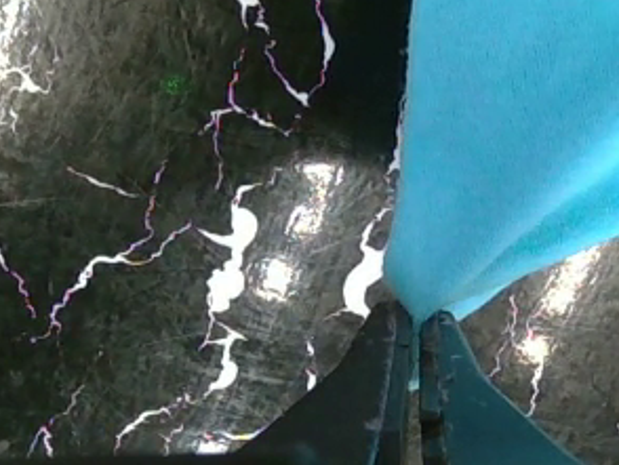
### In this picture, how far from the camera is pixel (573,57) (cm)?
Approx. 15.5 centimeters

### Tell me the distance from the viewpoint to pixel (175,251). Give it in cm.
Approx. 20.0 centimeters

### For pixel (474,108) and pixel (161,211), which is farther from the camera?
Pixel (161,211)

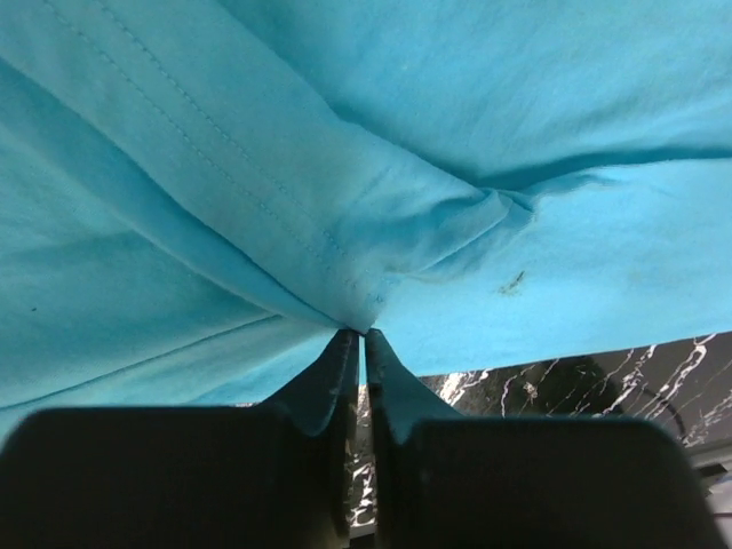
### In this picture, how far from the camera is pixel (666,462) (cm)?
Approx. 3.1 centimeters

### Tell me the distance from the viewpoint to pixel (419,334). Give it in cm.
Approx. 17.1 centimeters

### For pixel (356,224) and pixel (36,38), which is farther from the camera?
Pixel (356,224)

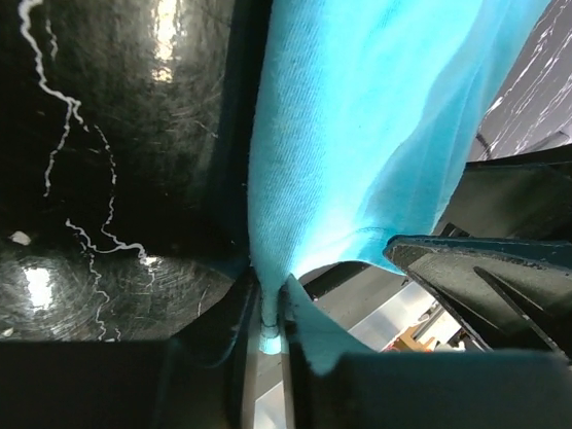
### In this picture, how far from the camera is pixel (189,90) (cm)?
Approx. 8.4 centimeters

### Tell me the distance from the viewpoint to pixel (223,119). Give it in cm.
Approx. 9.6 centimeters

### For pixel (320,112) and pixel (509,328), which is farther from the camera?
Pixel (509,328)

